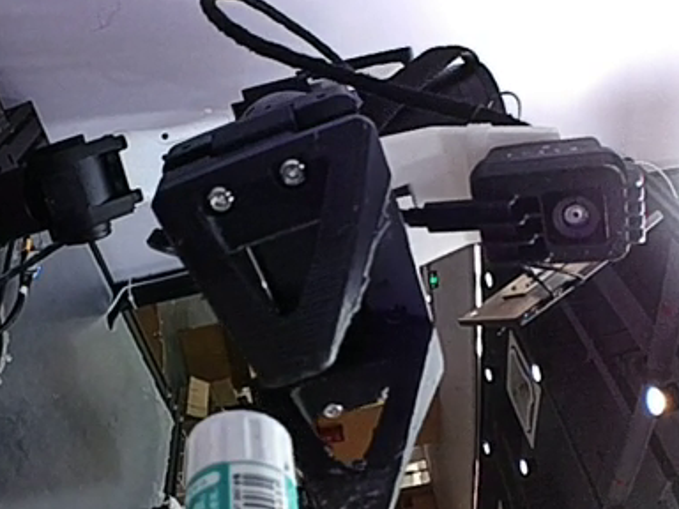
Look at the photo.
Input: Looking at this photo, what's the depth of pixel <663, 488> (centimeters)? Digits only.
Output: 349.1
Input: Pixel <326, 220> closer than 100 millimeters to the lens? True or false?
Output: false
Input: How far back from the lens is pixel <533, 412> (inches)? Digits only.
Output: 203.6
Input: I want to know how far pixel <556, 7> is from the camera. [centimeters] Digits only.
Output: 66.6
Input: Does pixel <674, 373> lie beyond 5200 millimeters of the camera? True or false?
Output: false
